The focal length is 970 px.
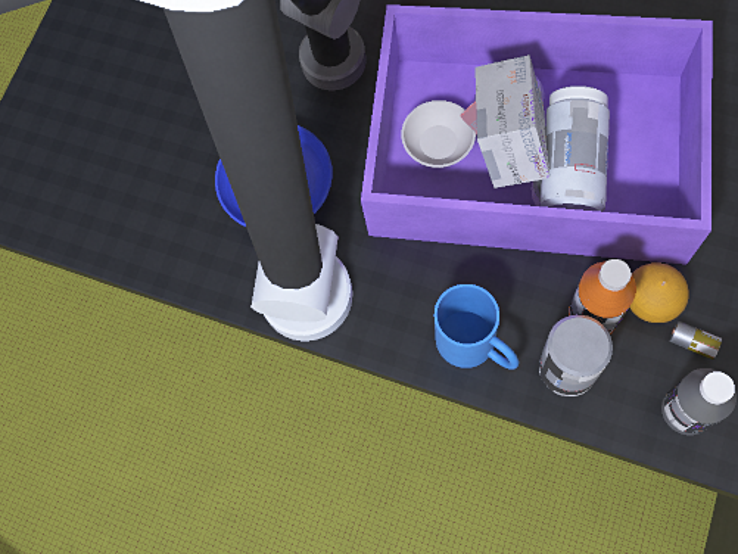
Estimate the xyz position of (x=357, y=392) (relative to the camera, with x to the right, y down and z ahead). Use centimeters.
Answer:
(-2.6, 24.3, 206.9)

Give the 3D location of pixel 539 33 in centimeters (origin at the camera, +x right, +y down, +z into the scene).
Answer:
(20.9, -29.8, 118.5)

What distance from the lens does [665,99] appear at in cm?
124.2

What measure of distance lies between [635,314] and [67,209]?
72.8cm

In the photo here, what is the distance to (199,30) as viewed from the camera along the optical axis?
543 millimetres

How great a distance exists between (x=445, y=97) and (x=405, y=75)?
62mm

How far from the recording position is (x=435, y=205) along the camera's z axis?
3.603 ft

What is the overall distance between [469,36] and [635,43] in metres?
0.200

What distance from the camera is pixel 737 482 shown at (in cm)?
110.4

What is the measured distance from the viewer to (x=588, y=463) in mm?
1993

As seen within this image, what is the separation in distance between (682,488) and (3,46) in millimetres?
1883

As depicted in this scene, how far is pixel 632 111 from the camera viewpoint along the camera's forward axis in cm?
124.0

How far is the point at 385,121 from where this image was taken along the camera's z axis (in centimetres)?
118.5

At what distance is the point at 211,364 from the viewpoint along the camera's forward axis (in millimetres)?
2110

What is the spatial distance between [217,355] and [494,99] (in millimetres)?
1176

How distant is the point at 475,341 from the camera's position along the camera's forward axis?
116.8 centimetres

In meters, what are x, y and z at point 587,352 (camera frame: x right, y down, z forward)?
(0.226, 0.078, 1.035)
